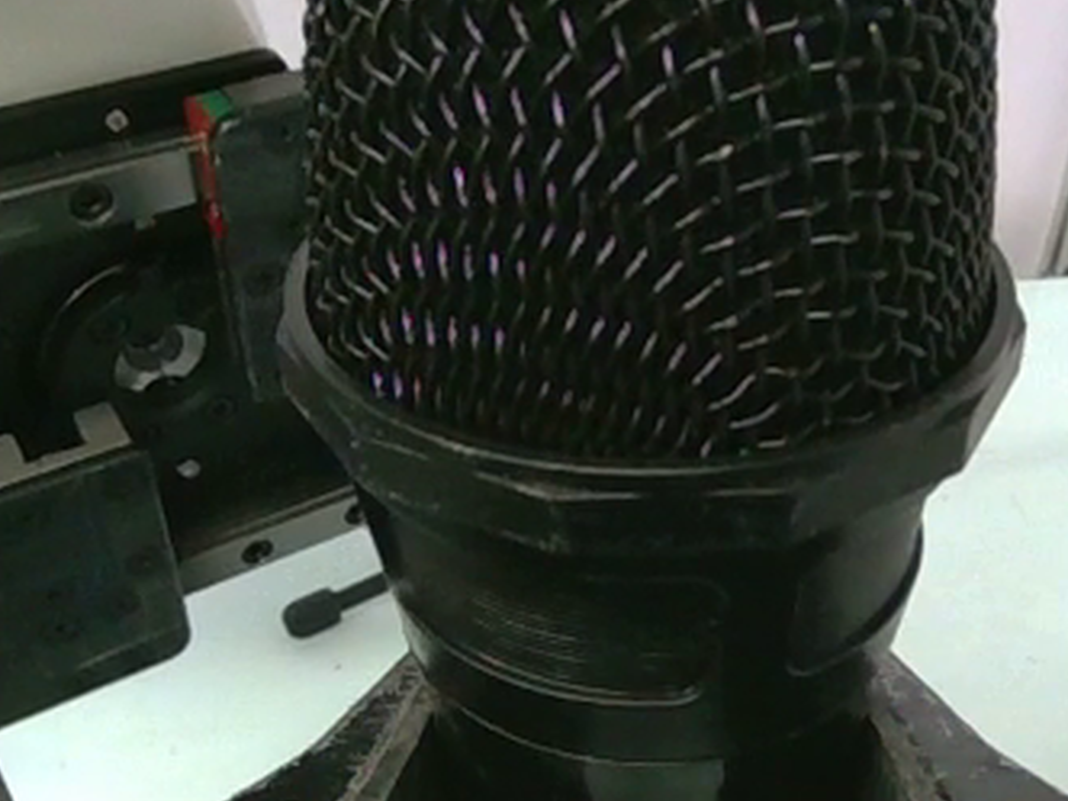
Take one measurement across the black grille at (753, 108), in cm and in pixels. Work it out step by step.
Physical size ≈ 4.1 cm
Endpoints: (314, 114), (992, 106)
Apparent size = √((992 - 314)² + (114 - 106)²) = 678 px
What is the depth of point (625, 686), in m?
0.10
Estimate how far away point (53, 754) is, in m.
0.49
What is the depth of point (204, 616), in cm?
55.1
